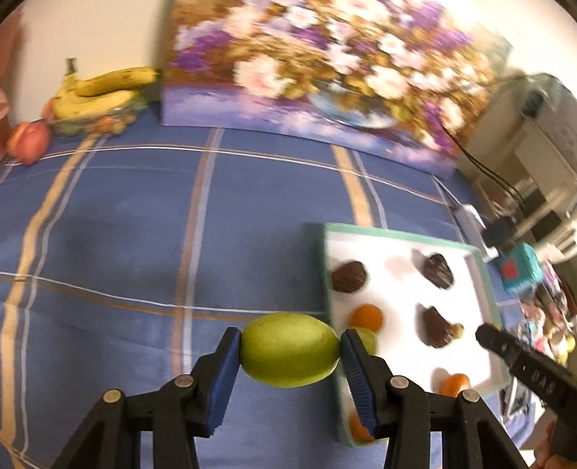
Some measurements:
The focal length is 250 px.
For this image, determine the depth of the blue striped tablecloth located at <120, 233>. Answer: 23.1cm
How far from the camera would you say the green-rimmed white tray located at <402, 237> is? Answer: 29.9cm
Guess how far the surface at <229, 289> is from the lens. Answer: 23.1cm
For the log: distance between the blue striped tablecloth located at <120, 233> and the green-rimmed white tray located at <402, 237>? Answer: 33.5cm
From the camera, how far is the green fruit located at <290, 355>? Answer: 9.9cm
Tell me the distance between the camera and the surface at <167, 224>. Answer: 25.2cm
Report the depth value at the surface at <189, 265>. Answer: 23.3cm
